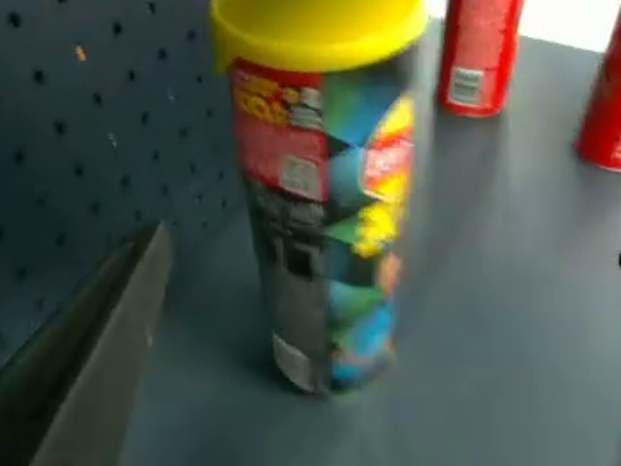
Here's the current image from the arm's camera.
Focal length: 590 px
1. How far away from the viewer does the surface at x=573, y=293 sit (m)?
0.341 m
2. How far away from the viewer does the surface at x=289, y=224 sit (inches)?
8.9 in
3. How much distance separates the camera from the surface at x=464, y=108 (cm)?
49.7 cm
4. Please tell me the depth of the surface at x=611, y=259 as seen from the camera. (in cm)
36.1 cm
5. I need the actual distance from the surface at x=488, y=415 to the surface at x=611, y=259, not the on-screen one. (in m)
0.147 m
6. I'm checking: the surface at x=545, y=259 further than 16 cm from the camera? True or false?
True
